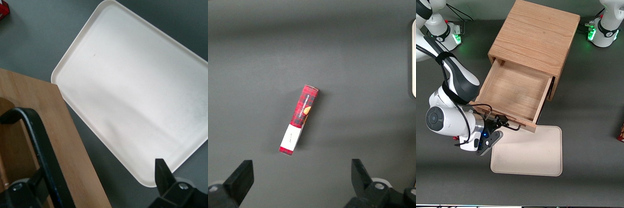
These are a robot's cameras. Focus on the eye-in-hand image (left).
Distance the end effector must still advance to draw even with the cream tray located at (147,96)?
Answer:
It's 21.6 cm.
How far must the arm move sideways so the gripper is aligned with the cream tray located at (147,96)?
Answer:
Roughly 8.0 cm to the right.
